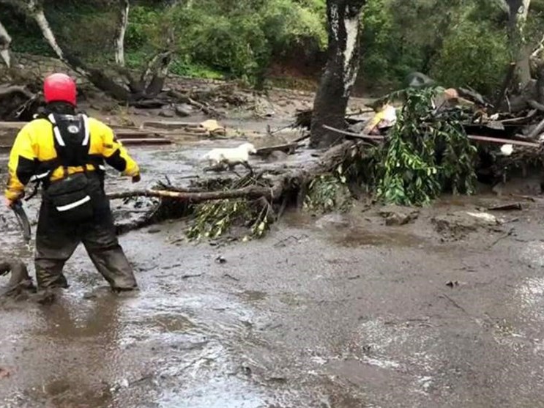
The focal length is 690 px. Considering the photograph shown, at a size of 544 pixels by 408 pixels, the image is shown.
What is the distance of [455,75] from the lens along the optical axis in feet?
69.0

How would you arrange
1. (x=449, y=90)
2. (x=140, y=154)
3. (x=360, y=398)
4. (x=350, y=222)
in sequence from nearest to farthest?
(x=360, y=398)
(x=350, y=222)
(x=449, y=90)
(x=140, y=154)

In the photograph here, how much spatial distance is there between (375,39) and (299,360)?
29.1 metres

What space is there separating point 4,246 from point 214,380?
375cm

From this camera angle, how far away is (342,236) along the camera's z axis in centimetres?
712

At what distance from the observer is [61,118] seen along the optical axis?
16.4 feet

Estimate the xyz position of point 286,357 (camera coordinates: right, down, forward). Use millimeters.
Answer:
(91, 951, 4293)

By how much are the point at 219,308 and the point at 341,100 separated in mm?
7062

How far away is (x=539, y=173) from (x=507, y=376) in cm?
576

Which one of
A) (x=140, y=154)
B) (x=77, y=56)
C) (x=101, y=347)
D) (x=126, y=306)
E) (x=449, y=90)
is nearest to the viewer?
(x=101, y=347)

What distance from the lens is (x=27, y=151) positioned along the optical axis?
4952mm

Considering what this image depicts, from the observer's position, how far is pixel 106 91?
854 inches

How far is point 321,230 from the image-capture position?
7.37 meters

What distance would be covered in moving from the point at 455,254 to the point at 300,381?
3047mm

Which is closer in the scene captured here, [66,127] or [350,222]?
[66,127]

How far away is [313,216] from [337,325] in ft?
10.2

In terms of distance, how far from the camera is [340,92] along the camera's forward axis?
1162 centimetres

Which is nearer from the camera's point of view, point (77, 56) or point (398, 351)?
point (398, 351)

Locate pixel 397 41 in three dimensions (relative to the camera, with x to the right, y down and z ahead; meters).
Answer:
(5.85, -7.56, 32.10)

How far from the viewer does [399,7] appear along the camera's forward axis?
28028mm

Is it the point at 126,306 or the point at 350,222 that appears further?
the point at 350,222

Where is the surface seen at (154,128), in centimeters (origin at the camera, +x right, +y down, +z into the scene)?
(-306, -196, 1793)

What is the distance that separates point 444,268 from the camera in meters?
6.11
